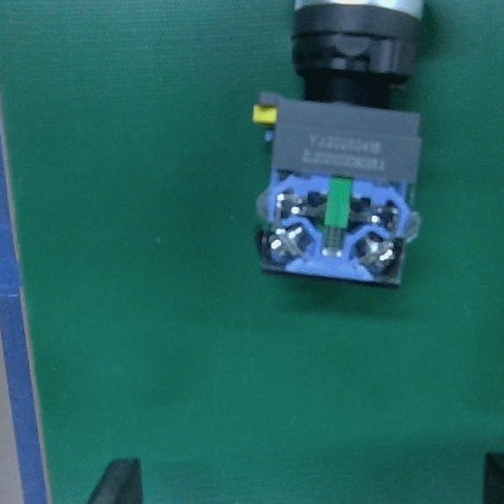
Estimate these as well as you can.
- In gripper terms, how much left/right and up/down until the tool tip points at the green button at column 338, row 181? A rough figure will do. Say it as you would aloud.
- Right by four millimetres, up by eighty-one millimetres
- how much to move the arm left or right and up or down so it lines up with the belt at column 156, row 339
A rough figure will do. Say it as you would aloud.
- Left by forty-three millimetres, up by thirty-nine millimetres
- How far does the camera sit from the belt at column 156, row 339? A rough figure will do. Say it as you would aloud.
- One hundred fifty-four millimetres
